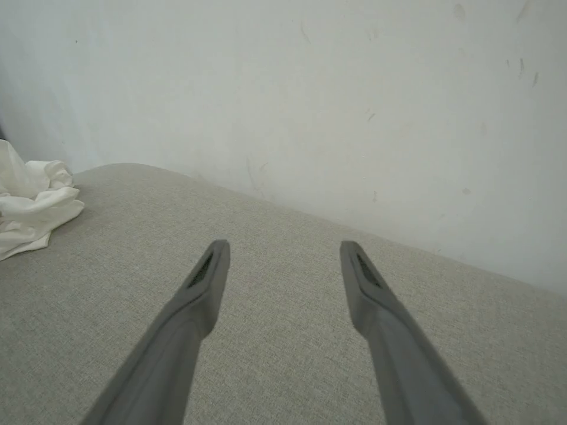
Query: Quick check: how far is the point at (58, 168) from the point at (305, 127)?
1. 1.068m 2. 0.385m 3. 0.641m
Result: 2.
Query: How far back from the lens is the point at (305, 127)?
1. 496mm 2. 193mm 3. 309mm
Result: 1.
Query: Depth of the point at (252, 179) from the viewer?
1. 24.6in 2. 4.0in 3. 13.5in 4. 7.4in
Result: 1.
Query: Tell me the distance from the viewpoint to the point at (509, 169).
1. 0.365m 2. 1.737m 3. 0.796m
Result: 1.
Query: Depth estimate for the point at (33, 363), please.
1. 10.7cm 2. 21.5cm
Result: 2.
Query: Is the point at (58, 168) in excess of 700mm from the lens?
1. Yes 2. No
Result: 2.
